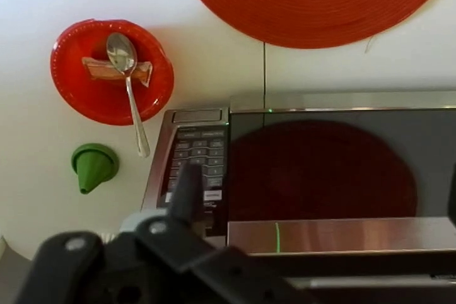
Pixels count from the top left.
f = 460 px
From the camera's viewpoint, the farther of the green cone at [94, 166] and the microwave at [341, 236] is the green cone.
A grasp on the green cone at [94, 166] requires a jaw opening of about 6.6 centimetres.
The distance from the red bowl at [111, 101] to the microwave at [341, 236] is 36.3 centimetres.
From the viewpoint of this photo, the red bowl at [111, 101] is 61.8 centimetres away.
